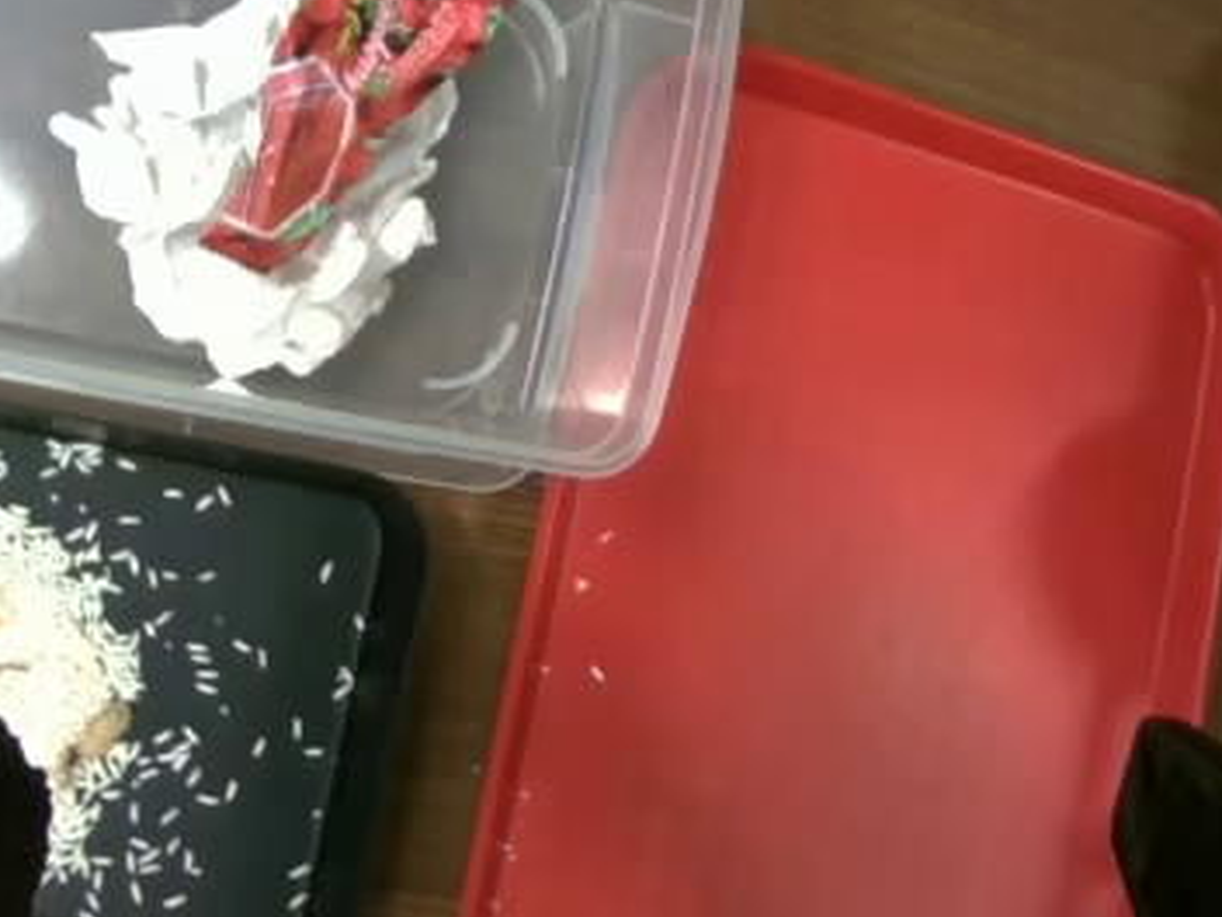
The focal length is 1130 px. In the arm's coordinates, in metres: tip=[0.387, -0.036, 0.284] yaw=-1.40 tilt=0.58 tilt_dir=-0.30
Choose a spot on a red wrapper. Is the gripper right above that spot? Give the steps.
Red wrapper: pixel (397, 15)
Spot straight below the gripper: (322, 525)
Offset right in the picture ≈ 0.018 m
Offset up in the picture ≈ 0.167 m
Picture right, in the arm's axes = (cos(yaw), sin(yaw)) = (cos(-1.40), sin(-1.40)) = (0.170, -0.985)
Picture up, in the arm's axes = (-sin(yaw), cos(yaw)) = (0.985, 0.170)
Move = offset right × picture right + offset up × picture up = 0.018 × (0.170, -0.985) + 0.167 × (0.985, 0.170) = (0.168, 0.011) m
New position = tip + move = (0.387, -0.036) + (0.168, 0.011) = (0.555, -0.025) m
Distance to move = √(0.168² + 0.011²) = 0.168 m
Lined up (within 0.02 m)? 0.168 ≥ 0.02, so no
